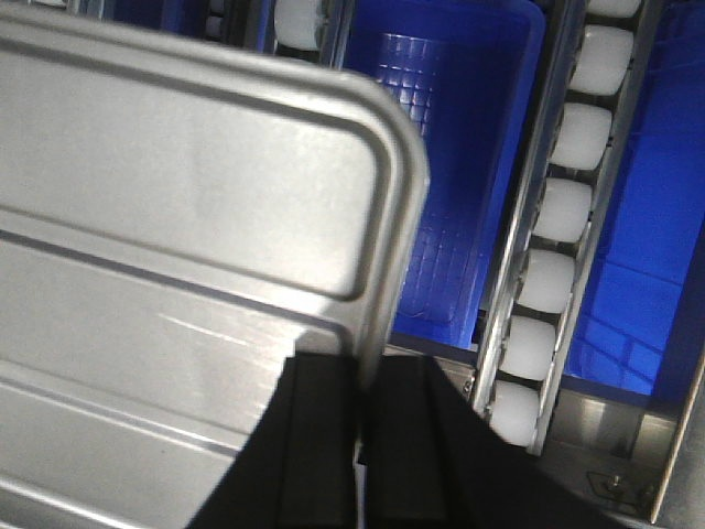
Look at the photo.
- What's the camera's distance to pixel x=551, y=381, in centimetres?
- Its depth is about 26.6 cm.
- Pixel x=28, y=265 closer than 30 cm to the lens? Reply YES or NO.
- YES
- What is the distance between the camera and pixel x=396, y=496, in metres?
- Maybe 0.075 m.
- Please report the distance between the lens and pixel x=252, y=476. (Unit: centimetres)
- Roughly 7.4 cm from the viewpoint.
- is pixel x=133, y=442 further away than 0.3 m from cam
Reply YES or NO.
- NO
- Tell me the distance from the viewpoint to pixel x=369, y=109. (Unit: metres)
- Somewhere near 0.108 m.
